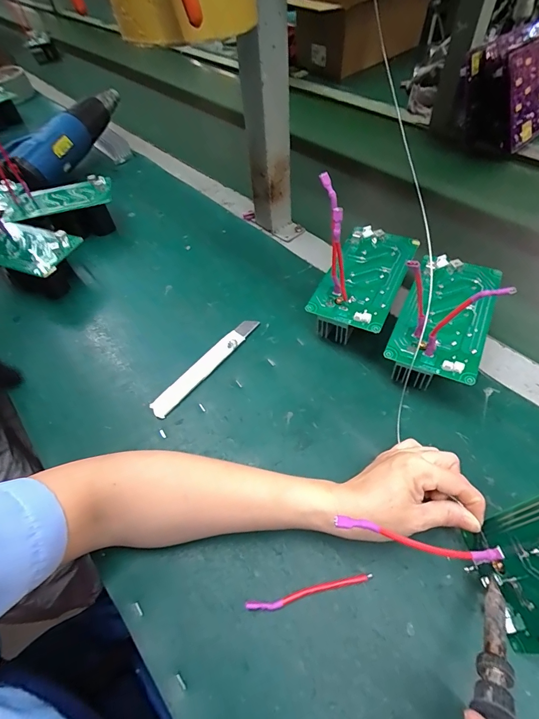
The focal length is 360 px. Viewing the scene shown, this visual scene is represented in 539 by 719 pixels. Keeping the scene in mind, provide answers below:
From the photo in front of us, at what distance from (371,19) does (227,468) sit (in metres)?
1.085

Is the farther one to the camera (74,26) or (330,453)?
(74,26)

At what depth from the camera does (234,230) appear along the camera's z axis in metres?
0.550

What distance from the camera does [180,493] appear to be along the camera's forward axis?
27.2 centimetres

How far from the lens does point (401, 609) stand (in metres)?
0.270

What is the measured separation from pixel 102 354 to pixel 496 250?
517mm

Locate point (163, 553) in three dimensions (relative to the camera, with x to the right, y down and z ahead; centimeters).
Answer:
(-8.9, 16.1, 30.2)

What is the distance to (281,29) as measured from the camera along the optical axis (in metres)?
0.379

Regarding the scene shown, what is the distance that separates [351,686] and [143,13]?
0.524m

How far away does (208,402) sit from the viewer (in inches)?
15.13

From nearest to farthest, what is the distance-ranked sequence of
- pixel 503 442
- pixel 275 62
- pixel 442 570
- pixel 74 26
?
pixel 442 570
pixel 503 442
pixel 275 62
pixel 74 26

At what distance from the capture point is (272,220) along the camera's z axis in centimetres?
52.3

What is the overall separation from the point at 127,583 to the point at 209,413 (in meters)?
0.159

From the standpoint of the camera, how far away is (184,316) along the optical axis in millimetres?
459

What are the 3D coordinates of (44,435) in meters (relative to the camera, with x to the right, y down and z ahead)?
(-0.230, 0.078, 0.371)

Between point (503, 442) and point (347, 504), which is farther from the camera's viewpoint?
point (503, 442)

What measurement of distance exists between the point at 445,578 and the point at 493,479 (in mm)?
96

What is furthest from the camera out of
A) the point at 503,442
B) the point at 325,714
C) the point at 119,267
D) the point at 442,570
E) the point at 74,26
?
the point at 74,26

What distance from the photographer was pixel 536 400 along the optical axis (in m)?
0.355

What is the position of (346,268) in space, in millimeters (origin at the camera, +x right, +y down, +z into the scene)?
(88, -103, 411)

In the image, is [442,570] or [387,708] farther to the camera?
[442,570]

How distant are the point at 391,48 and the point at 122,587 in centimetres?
128.5

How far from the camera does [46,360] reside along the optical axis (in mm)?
436
